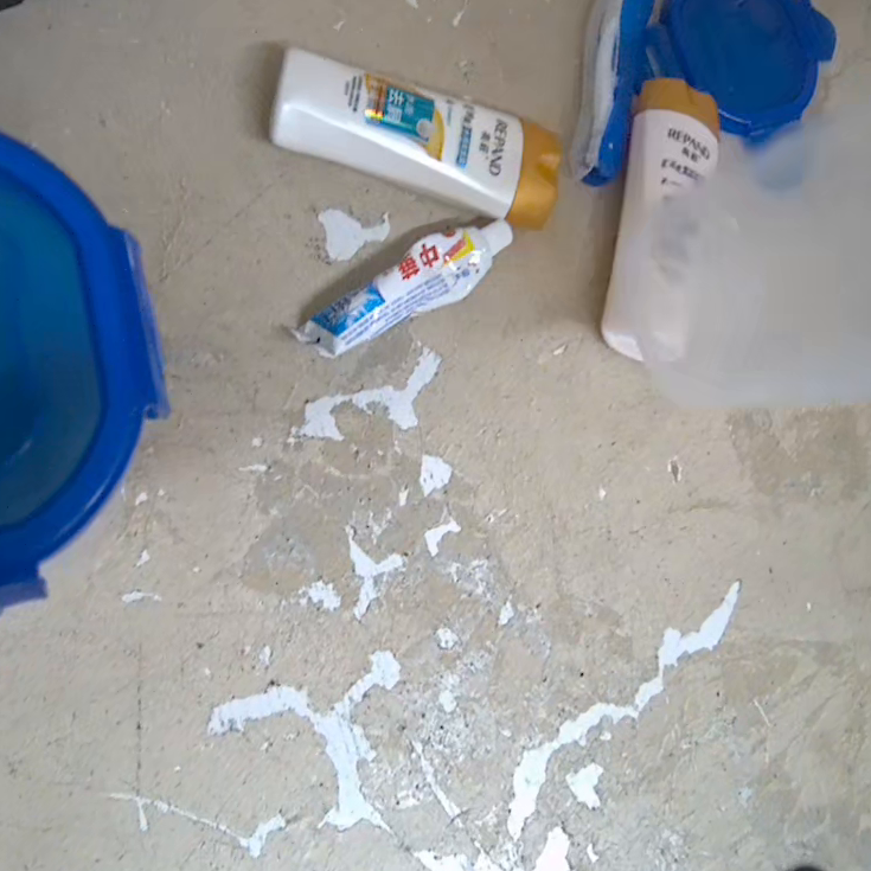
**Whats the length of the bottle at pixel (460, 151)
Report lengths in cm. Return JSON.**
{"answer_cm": 11.7}

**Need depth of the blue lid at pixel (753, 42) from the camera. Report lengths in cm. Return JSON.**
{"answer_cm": 39.3}

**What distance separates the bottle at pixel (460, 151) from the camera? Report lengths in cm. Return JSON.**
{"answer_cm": 31.7}

